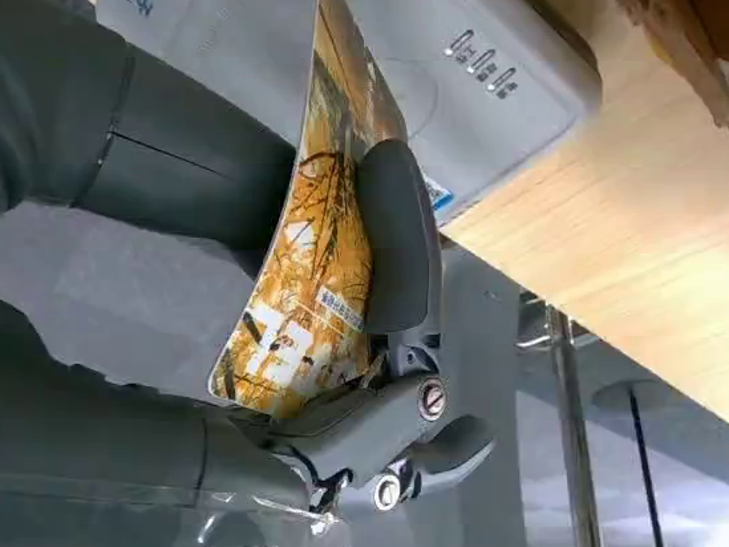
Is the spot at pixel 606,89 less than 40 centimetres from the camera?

Yes.

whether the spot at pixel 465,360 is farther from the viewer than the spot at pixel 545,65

Yes.

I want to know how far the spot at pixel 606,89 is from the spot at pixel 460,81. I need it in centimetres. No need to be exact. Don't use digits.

Six centimetres.

